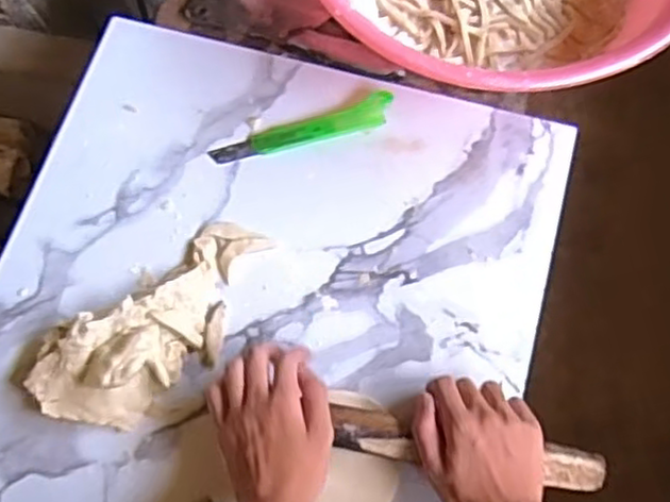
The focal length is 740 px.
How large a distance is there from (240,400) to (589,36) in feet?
1.71

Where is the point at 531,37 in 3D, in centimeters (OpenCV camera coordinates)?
(20.9, -22.6, 77.2)

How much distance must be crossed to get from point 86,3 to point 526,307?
0.91m

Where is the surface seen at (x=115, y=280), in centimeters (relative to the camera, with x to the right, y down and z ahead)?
(-20.3, 2.7, 71.0)

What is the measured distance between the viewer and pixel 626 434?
5.122 ft

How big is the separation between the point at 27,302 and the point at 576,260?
1.23 meters

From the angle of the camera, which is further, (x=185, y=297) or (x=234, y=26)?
(x=234, y=26)

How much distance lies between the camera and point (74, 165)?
0.74 m

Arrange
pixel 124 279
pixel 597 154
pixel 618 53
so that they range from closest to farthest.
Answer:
pixel 618 53
pixel 124 279
pixel 597 154

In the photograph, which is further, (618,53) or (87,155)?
(87,155)

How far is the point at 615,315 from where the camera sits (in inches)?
63.59

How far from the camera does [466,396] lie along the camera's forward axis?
1.964ft

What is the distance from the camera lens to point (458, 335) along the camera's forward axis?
667 millimetres

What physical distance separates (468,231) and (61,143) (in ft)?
1.34

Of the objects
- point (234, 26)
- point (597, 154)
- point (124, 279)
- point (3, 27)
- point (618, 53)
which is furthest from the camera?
point (597, 154)

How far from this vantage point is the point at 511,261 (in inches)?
27.07

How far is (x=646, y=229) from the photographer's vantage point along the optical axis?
1.66 metres

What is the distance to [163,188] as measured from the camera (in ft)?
2.41

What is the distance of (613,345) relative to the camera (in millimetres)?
1598

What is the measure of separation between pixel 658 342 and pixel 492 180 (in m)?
1.11

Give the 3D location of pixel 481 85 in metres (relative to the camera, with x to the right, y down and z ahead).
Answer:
(0.129, -0.145, 0.641)

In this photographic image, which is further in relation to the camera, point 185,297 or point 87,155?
point 87,155

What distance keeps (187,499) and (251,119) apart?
14.26 inches
